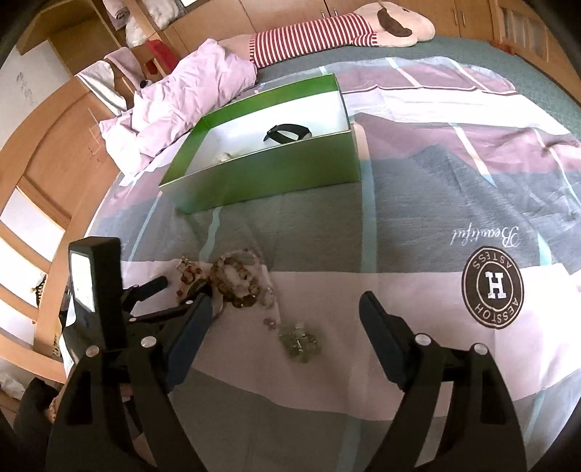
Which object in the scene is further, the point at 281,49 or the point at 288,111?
the point at 281,49

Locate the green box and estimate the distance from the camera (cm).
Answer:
(269, 182), 26.5 cm

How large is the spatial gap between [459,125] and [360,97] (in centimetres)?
20.3

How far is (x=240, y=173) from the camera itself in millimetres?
256

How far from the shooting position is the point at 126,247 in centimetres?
37.0

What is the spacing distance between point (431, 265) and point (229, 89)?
0.673m

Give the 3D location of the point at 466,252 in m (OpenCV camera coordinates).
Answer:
(0.173, 0.016, 0.164)

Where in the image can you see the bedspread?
(418, 232)

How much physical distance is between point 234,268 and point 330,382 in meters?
0.158

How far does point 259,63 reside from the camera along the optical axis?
72.1 cm

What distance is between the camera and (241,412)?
159 millimetres

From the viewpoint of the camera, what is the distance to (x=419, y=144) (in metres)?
0.238

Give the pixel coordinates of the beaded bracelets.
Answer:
(238, 281)

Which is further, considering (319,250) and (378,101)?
(378,101)

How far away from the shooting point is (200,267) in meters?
0.267

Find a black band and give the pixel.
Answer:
(287,133)

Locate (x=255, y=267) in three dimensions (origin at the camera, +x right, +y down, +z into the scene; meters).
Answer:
(-0.034, 0.034, 0.239)

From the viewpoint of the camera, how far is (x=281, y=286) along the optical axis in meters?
0.218

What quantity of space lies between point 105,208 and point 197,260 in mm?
530

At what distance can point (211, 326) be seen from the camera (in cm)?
21.9

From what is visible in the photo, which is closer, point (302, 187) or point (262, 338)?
point (262, 338)
